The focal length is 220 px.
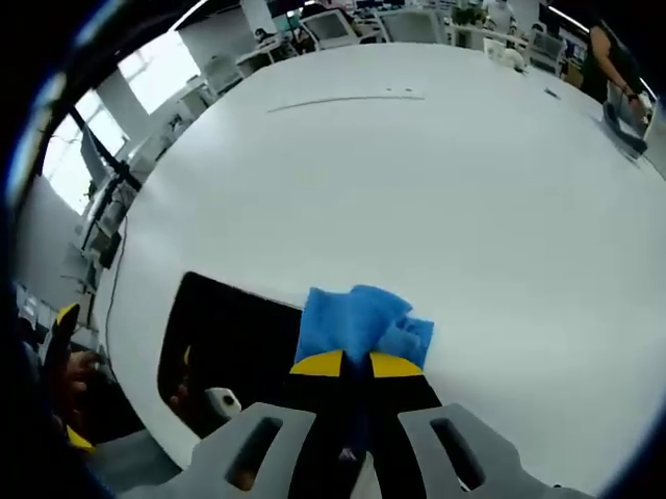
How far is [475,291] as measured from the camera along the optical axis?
0.13 meters

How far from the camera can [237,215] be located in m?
0.22

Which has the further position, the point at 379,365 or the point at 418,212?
the point at 418,212

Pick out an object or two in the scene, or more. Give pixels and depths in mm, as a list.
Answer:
- blue cloth (354, 320): 112 mm
- white table (416, 177): 188 mm

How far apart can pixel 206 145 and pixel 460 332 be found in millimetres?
531

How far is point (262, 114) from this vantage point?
346mm

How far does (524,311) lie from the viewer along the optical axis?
117 millimetres

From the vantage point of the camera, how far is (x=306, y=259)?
6.89 inches

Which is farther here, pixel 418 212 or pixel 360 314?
pixel 418 212

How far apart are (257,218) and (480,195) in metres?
0.22

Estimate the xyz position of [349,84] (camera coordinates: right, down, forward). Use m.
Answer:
(0.005, -0.328, 0.331)

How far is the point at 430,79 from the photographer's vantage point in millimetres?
296

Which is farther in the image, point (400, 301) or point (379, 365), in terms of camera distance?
point (400, 301)

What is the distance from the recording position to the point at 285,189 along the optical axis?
21.8 centimetres

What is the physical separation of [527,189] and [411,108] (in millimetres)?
189

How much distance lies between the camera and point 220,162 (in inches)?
11.59

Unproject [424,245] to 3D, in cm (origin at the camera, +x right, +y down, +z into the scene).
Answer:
(5.8, -0.7, 15.8)

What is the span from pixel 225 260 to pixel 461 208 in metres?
0.23
